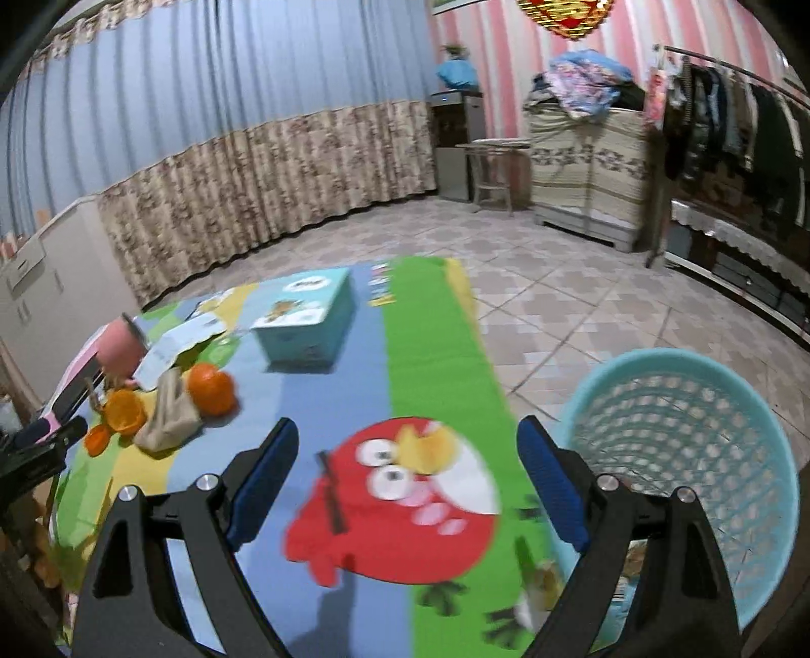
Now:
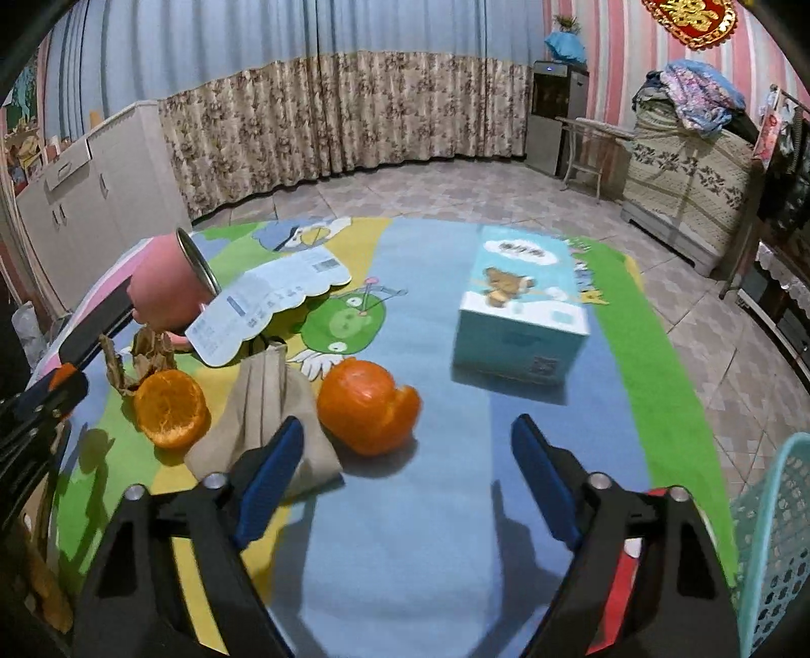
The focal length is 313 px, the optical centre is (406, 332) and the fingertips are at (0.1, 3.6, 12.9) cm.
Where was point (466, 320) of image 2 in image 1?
[260, 334]
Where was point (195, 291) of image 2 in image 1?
[137, 351]
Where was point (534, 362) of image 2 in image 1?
[305, 350]
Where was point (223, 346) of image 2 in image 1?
[153, 378]
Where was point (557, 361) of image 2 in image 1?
[315, 345]
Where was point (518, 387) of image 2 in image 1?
[307, 369]
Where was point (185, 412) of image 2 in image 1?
[132, 413]
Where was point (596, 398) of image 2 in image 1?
[358, 365]
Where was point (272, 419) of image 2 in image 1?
[170, 406]
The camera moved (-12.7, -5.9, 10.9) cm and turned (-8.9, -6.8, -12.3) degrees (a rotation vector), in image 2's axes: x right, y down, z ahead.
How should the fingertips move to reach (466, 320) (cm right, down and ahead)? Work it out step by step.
In image 1: (260, 334)
Lens distortion: too large to triangulate
Depth by eye ~ 16.2 cm
Right of the camera = (x - centre x) * depth / focal length = (466 - 406) * 16.2 / 313 = 3.1 cm
Down from the camera = (y - centre y) * depth / focal length = (320 - 332) * 16.2 / 313 = -0.6 cm
From the fingertips = (right, down, depth) - fingertips = (3.1, -0.6, 16.2) - (0.1, 3.6, 12.9) = (3.0, -4.2, 3.3) cm
Between the fingers? no
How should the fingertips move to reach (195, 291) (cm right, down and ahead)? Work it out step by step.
In image 1: (137, 351)
Lens distortion: too large to triangulate
Depth by eye ~ 19.9 cm
Right of the camera ~ -16.2 cm
Down from the camera ~ -3.1 cm
From the fingertips = (right, down, depth) - fingertips = (-16.2, -3.1, 19.9) - (0.1, 3.6, 12.9) = (-16.3, -6.7, 7.0) cm
Between the fingers? no
